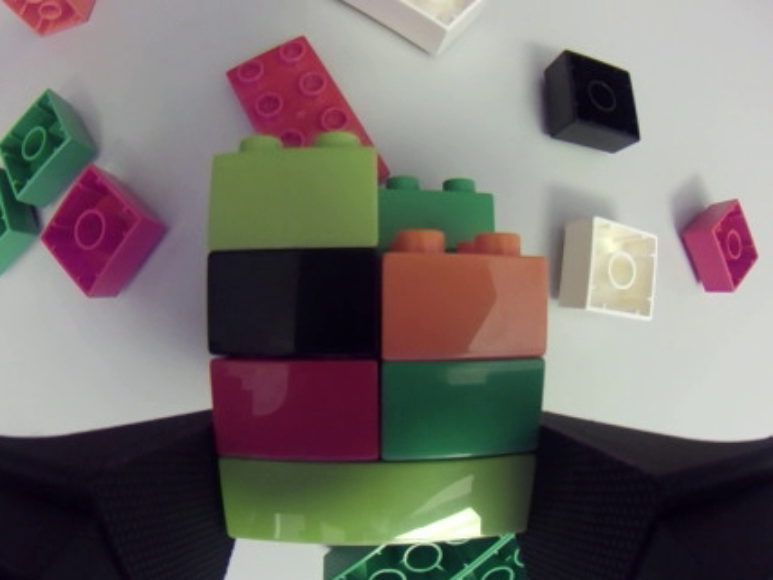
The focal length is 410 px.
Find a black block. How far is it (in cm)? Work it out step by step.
Location: (293, 299)
Edge pixels: (208, 303), (378, 303)
Size in the image = 378 - 208 = 170 px
Real size: about 3.3 cm
Distance from the camera = focal length * real size / size in the image = 410 * 3.3 / 170 = 8.0 cm
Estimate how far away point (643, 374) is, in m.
0.15
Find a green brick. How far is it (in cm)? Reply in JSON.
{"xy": [461, 407], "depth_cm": 7.8}
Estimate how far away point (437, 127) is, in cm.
13.7
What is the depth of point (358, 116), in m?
0.13
